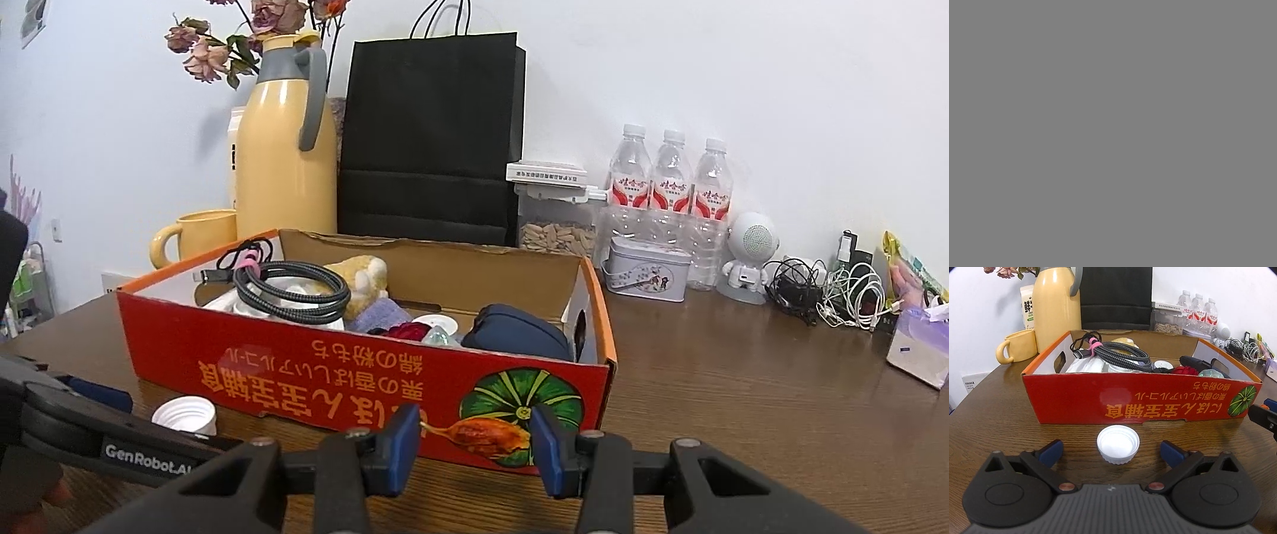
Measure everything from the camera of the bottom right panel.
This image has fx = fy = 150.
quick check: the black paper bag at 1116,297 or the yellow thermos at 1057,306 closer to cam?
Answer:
The yellow thermos
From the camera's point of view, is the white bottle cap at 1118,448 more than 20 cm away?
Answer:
No
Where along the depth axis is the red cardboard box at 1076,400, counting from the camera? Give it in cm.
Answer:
15.4 cm
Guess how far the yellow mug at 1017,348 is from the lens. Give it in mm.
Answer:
341 mm
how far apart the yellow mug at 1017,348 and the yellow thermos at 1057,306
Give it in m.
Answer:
0.156 m
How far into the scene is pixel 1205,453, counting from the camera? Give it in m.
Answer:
0.145 m
